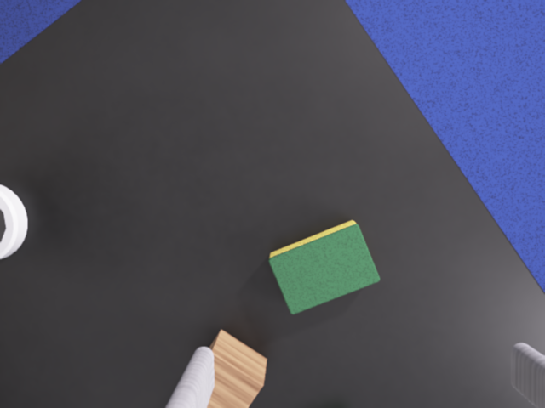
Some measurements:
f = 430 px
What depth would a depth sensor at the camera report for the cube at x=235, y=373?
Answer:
43.6 cm.
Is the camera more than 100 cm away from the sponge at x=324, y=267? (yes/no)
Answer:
No.
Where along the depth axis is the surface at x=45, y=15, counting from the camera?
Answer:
121.7 cm.
